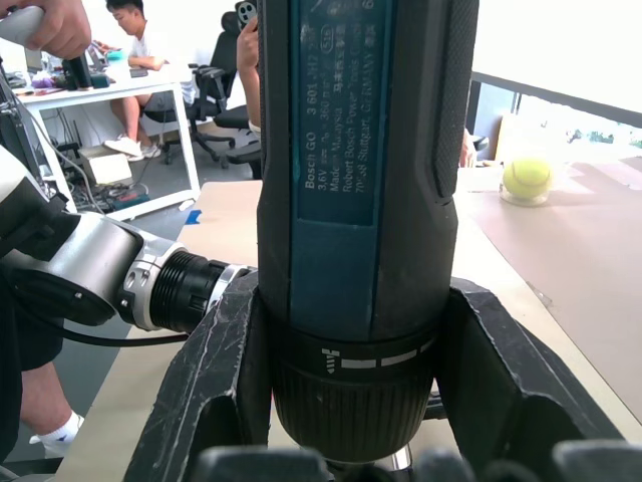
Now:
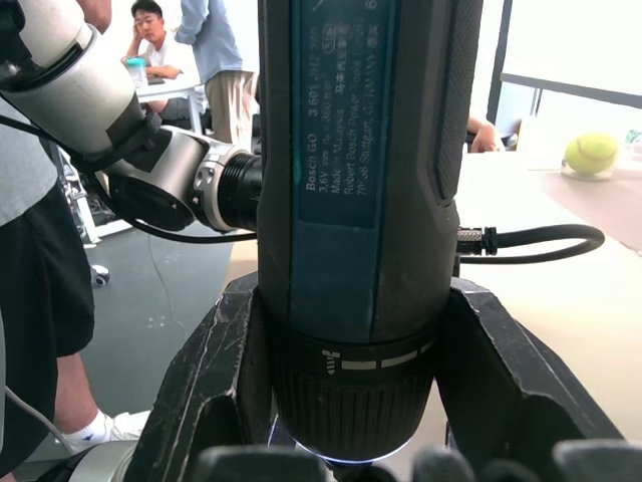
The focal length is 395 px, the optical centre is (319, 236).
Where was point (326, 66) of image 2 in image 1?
moved
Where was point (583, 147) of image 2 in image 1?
[517, 173]
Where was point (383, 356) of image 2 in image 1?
on the gripper
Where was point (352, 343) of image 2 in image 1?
on the gripper
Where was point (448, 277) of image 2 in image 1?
on the gripper
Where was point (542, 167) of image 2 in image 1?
[483, 188]
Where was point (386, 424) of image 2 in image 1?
on the gripper
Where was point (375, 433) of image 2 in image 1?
on the gripper
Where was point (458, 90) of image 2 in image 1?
on the gripper
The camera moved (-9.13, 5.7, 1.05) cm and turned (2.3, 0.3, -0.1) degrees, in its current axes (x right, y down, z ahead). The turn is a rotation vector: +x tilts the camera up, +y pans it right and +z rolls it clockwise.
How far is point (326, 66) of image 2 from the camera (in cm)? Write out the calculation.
In image 1: it moved, so can't triangulate
Depth: about 5.9 cm
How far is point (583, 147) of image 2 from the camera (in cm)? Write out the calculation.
In image 1: (517, 173)
Lens distortion: small
With the camera's turn undone = (517, 173) rotated by (-2.3, -0.3, 0.1) degrees = (513, 190)
Parallax in x = 513 - 583 = -70 px
Pixels from centre = 513 - 319 = 194 px
Depth = (focal length * move right - pixels from centre * move ahead) / parallax = (395 * (-9.13) - 194 * 1.05) / (-70) = (-3606.35 - 203.7) / (-70) = -3810.05 / (-70) = 54.4 cm
